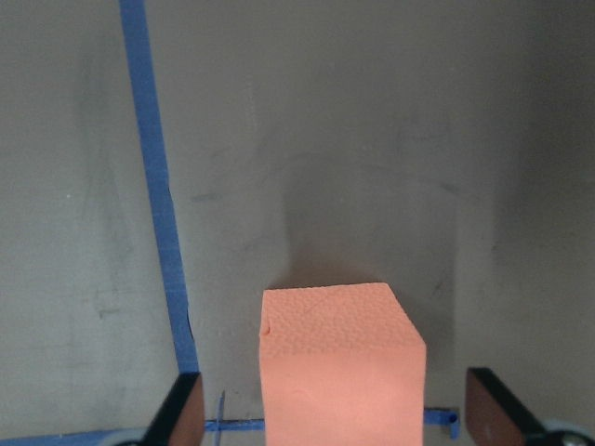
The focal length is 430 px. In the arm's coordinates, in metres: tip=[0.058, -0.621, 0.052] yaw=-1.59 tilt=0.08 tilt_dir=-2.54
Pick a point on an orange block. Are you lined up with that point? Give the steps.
Orange block: pixel (338, 367)
Spot straight below the gripper: (331, 379)
Error right in the image ≈ 0.002 m
Error up in the image ≈ 0.010 m
Image right, in the arm's axes = (cos(yaw), sin(yaw)) = (cos(-1.59), sin(-1.59)) = (-0.019, -1.000)
Image up, in the arm's axes = (-sin(yaw), cos(yaw)) = (1.000, -0.019)
Move = error right × image right + error up × image up = 0.002 × (-0.019, -1.000) + 0.010 × (1.000, -0.019) = (0.010, -0.002) m
Goal = tip + move = (0.058, -0.621) + (0.010, -0.002) = (0.068, -0.623) m
Distance to move = √(0.010² + (-0.002)²) = 0.010 m
Lined up (within 0.02 m)? 0.010 < 0.02, so yes
